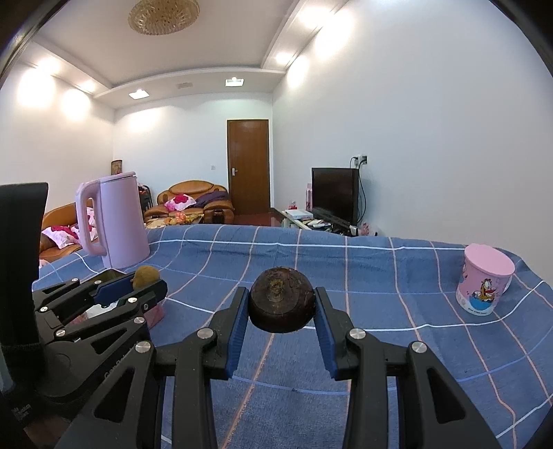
The z-distance from the camera to pixel (200,312) is 26.9 cm.
The z-distance from the camera to the dark round fruit at (282,299) is 10.7 cm.
The z-distance from the camera to pixel (151,236) is 50.8 cm.
The z-distance from the camera to pixel (215,126) is 378.7 cm.
